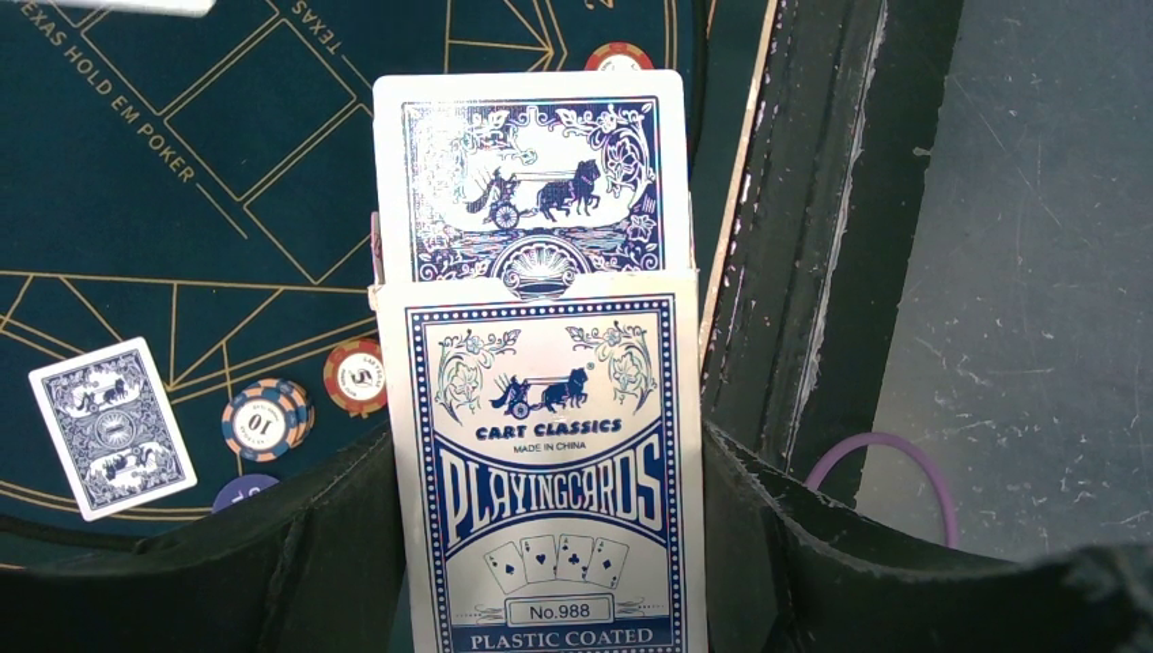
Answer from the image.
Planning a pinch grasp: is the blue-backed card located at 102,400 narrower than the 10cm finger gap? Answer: yes
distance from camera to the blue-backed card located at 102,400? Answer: That's 32.0cm.
